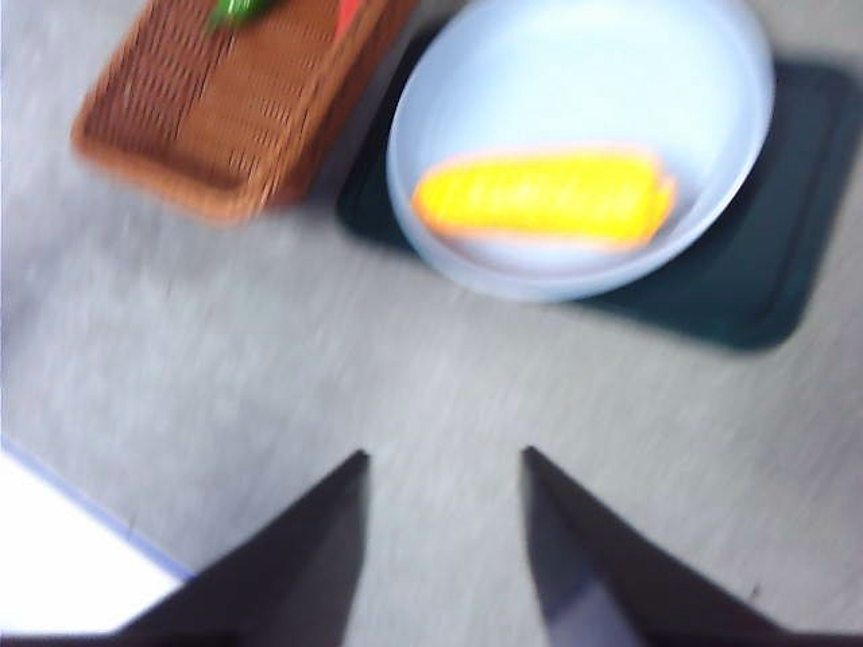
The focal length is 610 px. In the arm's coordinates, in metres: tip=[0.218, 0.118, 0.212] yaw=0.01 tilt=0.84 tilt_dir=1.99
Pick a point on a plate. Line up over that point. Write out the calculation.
Plate: pixel (580, 81)
Spot straight below the gripper: (604, 526)
Error right in the image ~ 0.010 m, after correcting for the viewing angle (in raw pixels, the point is left of the landing spot)
Error up in the image ~ 0.245 m
Image right, in the arm's axes = (cos(yaw), sin(yaw)) = (cos(0.01), sin(0.01)) = (1.000, 0.010)
Image up, in the arm's axes = (-sin(yaw), cos(yaw)) = (-0.010, 1.000)
Move = error right * image right + error up * image up = 0.010 * (1.000, 0.010) + 0.245 * (-0.010, 1.000) = (0.008, 0.245) m
New position = tip + move = (0.218, 0.118) + (0.008, 0.245) = (0.226, 0.363) m
Length of the move = sqrt(0.008**2 + 0.245**2) = 0.245 m
Already lined up (within 0.02 m)? 0.245 >= 0.02, so no
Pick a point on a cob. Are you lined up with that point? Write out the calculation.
Cob: pixel (542, 196)
Spot straight below the gripper: (604, 526)
Error right in the image ~ -0.008 m
Error up in the image ~ 0.149 m
Image right, in the arm's axes = (cos(yaw), sin(yaw)) = (cos(0.01), sin(0.01)) = (1.000, 0.010)
Image up, in the arm's axes = (-sin(yaw), cos(yaw)) = (-0.010, 1.000)
Move = error right * image right + error up * image up = -0.008 * (1.000, 0.010) + 0.149 * (-0.010, 1.000) = (-0.009, 0.149) m
New position = tip + move = (0.218, 0.118) + (-0.009, 0.149) = (0.209, 0.267) m
Length of the move = sqrt((-0.009)**2 + 0.149**2) = 0.149 m
Lined up (within 0.02 m)? 0.149 >= 0.02, so no
